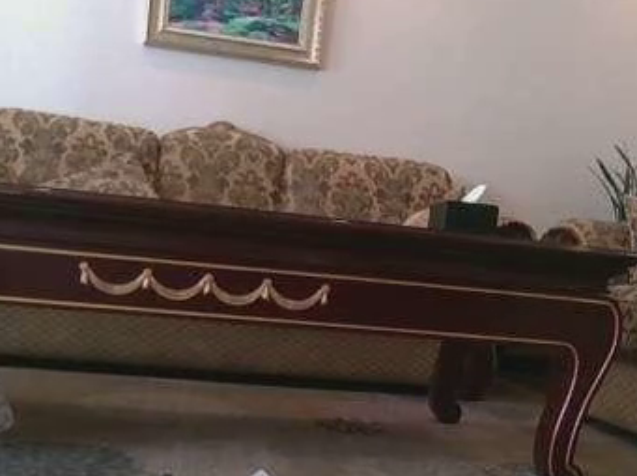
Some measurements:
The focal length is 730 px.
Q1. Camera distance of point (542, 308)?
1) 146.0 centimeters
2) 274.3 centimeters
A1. 1

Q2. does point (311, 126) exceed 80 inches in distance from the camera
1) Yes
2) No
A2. 1

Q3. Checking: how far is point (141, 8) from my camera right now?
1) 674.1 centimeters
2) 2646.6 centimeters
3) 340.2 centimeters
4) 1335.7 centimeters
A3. 3

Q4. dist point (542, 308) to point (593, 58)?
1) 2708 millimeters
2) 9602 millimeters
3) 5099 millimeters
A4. 1

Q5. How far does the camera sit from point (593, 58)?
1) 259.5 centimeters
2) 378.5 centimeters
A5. 2

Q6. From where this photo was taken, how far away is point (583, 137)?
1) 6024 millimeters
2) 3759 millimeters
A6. 2

